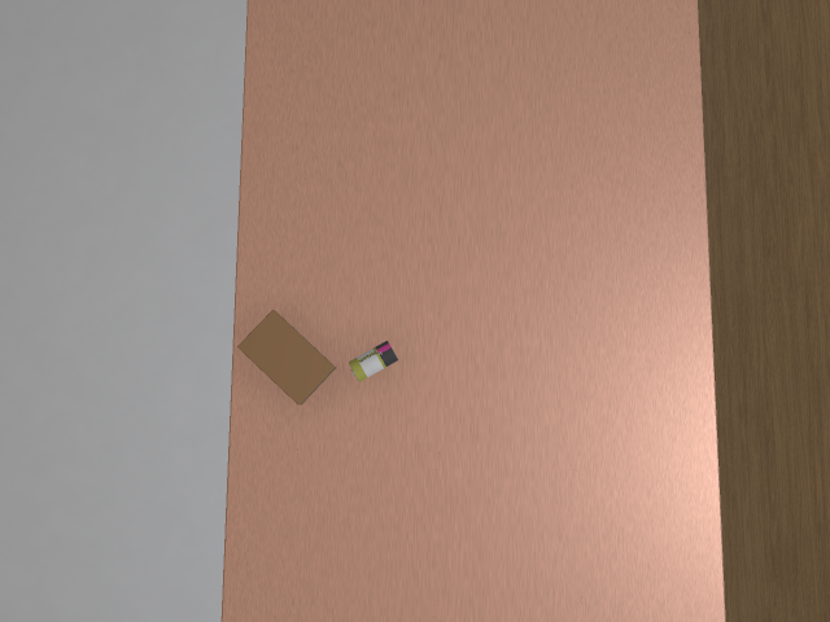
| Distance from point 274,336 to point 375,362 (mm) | 115 |
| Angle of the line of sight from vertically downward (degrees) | 7 |
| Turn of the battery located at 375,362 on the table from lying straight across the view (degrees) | 29 |
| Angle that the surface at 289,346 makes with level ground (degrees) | 0 |
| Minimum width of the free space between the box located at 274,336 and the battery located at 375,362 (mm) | 16 |
